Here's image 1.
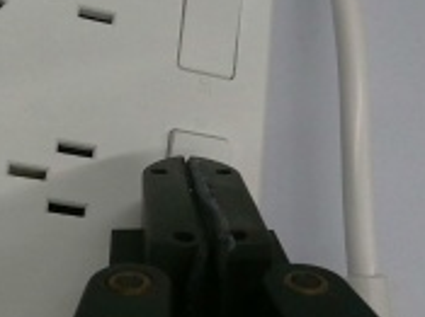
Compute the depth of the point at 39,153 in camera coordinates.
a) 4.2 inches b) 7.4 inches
a

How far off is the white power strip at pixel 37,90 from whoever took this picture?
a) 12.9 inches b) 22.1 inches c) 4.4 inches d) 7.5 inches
c

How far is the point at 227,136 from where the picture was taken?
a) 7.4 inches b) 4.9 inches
b

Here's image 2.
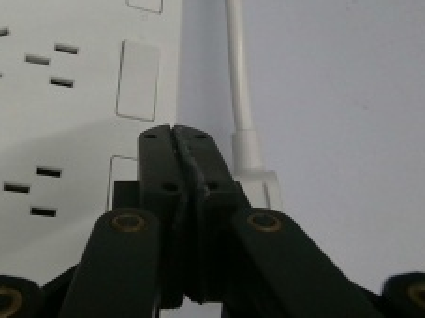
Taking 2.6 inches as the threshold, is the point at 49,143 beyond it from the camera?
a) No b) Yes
b

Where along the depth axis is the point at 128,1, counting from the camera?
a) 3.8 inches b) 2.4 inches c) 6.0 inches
c

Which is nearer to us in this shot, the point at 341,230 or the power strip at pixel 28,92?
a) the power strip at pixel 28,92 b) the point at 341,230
a

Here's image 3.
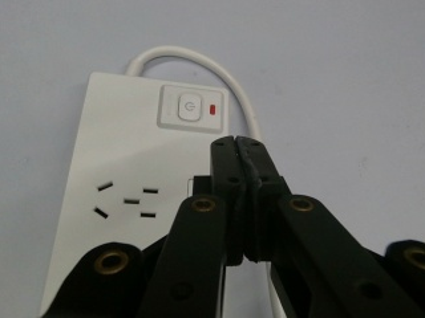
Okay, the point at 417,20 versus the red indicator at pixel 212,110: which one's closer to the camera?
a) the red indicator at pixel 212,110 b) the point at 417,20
a

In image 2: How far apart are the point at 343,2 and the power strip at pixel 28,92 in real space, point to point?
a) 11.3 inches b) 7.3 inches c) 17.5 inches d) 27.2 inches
b

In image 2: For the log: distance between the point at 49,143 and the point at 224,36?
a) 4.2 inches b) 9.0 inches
a

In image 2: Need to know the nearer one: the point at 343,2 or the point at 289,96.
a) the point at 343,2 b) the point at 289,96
b

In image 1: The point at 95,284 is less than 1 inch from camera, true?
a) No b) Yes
a

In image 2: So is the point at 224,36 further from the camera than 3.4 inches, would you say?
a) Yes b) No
a

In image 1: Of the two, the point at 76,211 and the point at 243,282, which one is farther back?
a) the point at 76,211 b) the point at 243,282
a

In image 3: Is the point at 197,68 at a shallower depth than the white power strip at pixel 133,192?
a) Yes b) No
b

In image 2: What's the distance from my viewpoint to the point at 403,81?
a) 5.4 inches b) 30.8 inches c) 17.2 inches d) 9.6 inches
d

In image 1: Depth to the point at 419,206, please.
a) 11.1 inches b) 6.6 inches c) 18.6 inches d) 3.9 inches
b

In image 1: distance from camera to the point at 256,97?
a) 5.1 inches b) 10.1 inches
a

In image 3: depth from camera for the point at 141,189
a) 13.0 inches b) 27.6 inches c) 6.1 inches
c

